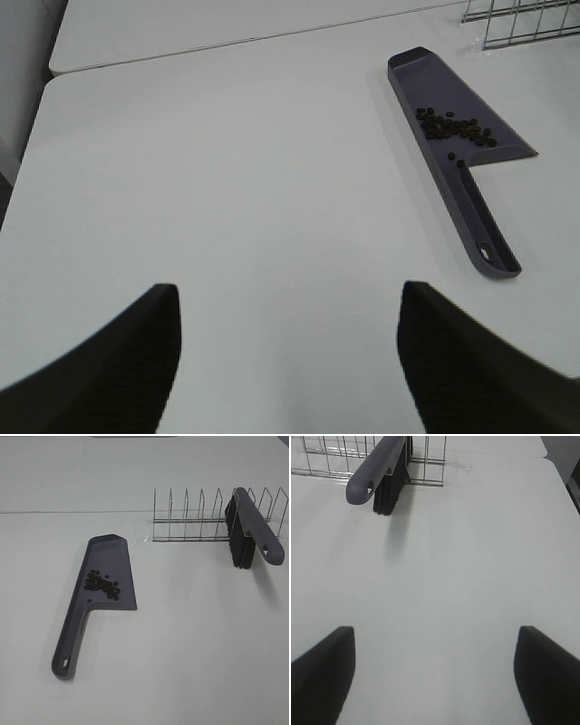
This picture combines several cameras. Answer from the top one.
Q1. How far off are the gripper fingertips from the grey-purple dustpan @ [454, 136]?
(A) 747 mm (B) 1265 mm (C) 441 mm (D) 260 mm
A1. C

